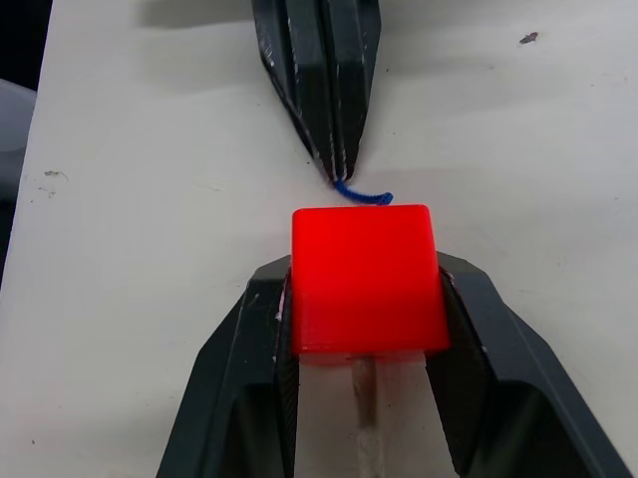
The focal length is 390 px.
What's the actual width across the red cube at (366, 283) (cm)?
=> Roughly 2.8 centimeters
